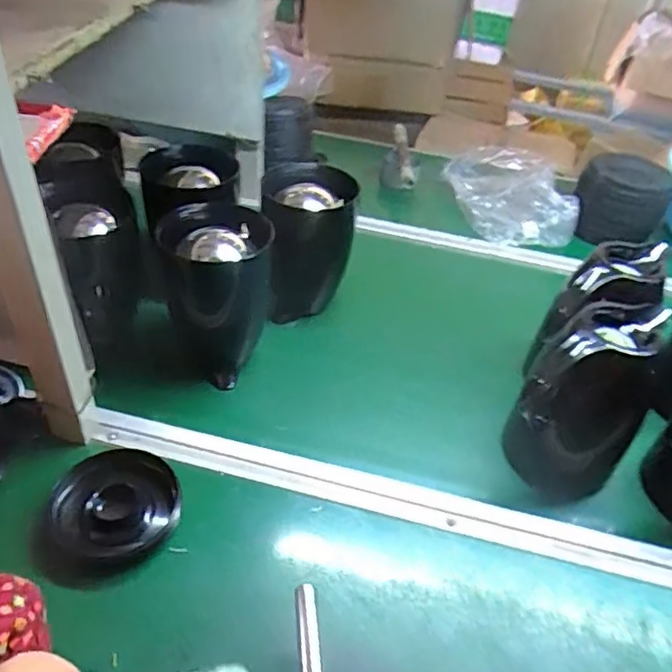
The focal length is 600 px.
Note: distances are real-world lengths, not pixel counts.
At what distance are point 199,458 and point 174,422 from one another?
0.202 ft

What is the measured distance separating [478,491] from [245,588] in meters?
0.286

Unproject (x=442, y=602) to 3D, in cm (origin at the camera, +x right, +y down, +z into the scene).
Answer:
(10.1, 25.3, 56.8)

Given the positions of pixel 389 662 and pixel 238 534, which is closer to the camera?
pixel 389 662

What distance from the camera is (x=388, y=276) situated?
3.022 ft

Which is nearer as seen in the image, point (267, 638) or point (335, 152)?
point (267, 638)

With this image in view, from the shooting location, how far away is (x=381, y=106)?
1.725 metres

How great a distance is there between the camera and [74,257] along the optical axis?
65.5cm

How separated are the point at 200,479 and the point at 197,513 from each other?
0.136 ft

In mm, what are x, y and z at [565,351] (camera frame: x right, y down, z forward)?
(217, 15, 568)

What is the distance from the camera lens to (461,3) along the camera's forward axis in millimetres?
1677

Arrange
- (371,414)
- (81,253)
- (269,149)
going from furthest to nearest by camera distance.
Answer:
(269,149) > (371,414) > (81,253)

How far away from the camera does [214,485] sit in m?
0.641

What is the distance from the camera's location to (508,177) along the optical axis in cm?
117.7

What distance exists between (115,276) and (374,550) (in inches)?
17.01

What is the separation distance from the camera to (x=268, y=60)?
1249mm

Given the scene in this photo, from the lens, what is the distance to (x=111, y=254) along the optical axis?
69.6cm

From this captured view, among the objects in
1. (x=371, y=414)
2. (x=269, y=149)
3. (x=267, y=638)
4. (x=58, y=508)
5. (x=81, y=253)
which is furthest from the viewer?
(x=269, y=149)

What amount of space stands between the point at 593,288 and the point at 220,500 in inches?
18.16

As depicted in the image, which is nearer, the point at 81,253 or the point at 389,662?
the point at 389,662

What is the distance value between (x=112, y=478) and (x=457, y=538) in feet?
1.179

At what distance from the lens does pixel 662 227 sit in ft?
3.662

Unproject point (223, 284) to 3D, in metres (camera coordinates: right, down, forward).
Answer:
(-0.146, -0.067, 0.774)
